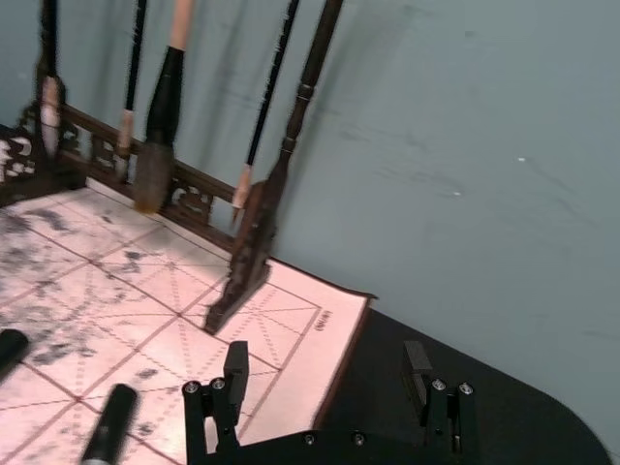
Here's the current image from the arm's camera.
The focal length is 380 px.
- Can you tell if the point at (356, 243) is more than 100 cm away from the camera? Yes or no?
- no
- Does the point at (571, 312) appear closer to the camera than the point at (171, 404) in this picture? Yes or no?
- no
- Say the depth of the point at (459, 421).
- 12.9 cm
- need distance the point at (459, 421) to the point at (356, 243)
- 29.4 cm
